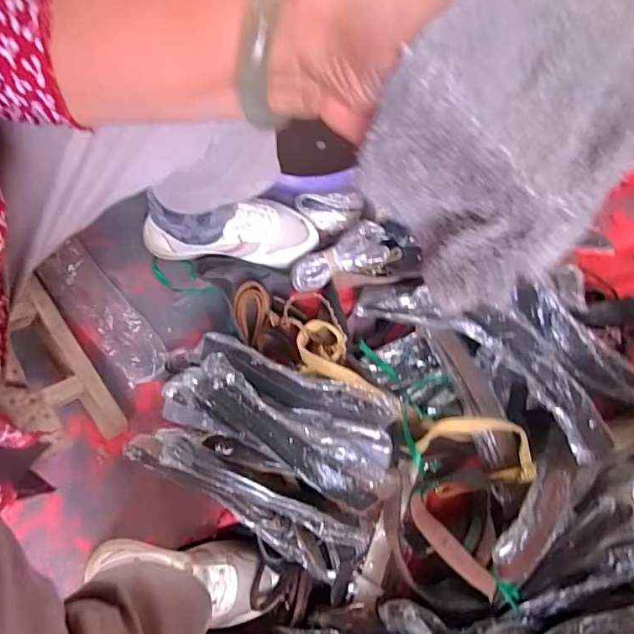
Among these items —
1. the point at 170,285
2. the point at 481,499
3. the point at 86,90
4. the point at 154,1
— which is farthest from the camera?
the point at 170,285

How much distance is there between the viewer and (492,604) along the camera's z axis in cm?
60.0

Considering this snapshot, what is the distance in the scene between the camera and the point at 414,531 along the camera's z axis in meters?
0.68

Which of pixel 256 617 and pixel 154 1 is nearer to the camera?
pixel 154 1

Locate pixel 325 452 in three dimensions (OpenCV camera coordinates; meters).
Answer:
(0.009, 0.156, 0.593)

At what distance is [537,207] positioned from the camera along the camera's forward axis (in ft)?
0.55

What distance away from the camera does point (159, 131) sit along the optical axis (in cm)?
33.9

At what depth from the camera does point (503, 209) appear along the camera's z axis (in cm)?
17.6

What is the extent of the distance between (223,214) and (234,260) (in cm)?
12.9

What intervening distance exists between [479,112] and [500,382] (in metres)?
0.55

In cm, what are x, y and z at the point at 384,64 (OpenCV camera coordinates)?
(2.2, -8.4, 17.1)

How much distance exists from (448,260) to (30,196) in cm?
30.1

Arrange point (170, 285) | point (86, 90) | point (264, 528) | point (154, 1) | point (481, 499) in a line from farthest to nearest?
point (170, 285) → point (481, 499) → point (264, 528) → point (86, 90) → point (154, 1)

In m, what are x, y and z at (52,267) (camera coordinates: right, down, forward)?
(-0.367, -0.069, 0.695)

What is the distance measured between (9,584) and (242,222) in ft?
1.59

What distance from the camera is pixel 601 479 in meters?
0.65

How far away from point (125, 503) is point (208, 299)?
0.29 meters

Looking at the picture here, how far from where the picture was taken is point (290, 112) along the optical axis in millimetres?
238

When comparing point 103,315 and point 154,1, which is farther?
point 103,315

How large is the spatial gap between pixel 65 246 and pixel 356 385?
0.44 m

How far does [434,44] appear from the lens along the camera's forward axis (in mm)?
156

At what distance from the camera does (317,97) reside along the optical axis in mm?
214

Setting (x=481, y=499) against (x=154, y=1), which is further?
(x=481, y=499)
